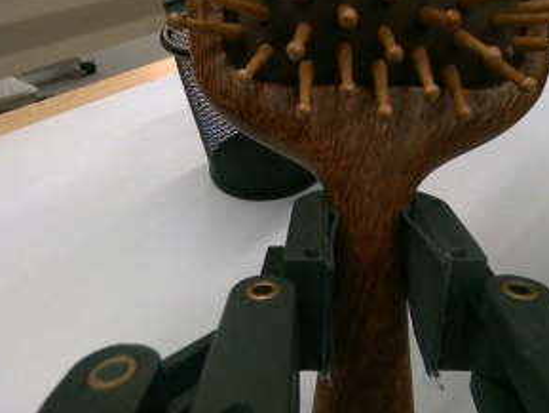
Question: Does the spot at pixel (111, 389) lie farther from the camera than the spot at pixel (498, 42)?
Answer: No.

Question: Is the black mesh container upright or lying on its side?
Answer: The mesh container is upright.

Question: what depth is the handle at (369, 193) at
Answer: 3.4 inches.

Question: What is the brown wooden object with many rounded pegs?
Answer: It is a wooden paddle hairbrush.

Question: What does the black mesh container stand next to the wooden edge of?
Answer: It stands on a white surface, near its wooden edge.

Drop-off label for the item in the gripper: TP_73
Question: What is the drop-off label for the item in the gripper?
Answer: TP_73

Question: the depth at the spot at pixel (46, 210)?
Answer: 11.4 inches.

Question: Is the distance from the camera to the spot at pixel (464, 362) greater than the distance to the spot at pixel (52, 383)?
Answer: No.

